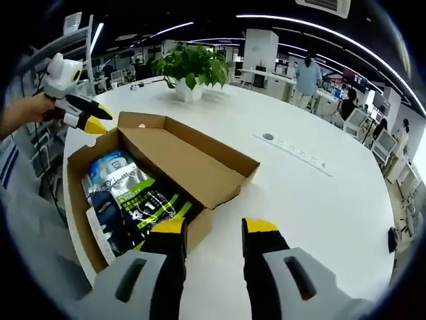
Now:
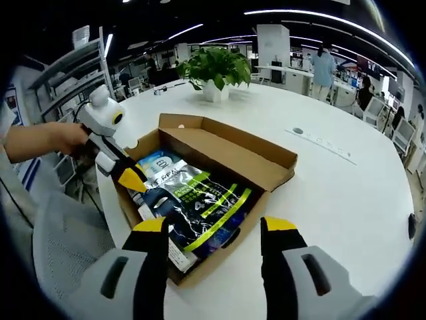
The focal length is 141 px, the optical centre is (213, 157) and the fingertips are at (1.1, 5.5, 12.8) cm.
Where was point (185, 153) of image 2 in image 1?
[138, 156]
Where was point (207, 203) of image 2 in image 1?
[145, 213]
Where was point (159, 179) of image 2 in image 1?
[108, 181]
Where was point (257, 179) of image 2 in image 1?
[201, 192]
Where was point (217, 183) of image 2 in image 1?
[159, 192]
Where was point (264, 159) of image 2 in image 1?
[223, 165]
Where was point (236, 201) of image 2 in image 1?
[174, 214]
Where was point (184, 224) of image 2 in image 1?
[120, 233]
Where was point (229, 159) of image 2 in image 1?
[178, 166]
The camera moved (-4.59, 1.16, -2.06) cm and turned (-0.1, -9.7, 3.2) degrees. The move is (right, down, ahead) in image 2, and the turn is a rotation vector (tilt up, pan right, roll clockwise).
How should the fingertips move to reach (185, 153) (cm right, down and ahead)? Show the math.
Match in image 1: (138, 156)
Lens distortion: too large to triangulate
Estimated depth ≈ 27.9 cm
Right of the camera ≈ -5.7 cm
Down from the camera ≈ -0.8 cm
From the fingertips = (right, down, depth) − fingertips = (-5.7, -0.8, 27.9) − (1.1, 5.5, 12.8) = (-6.8, -6.3, 15.1) cm
Would closing now pinch that exact spot? no
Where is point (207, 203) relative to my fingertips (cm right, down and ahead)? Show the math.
Match in image 1: (145, 213)
Lens distortion: too large to triangulate
Estimated depth ≈ 18.3 cm
Right of the camera ≈ -0.9 cm
Down from the camera ≈ 6.3 cm
From the fingertips = (right, down, depth) − fingertips = (-0.9, 6.3, 18.3) − (1.1, 5.5, 12.8) = (-2.0, 0.8, 5.5) cm
Would closing now pinch that exact spot? no
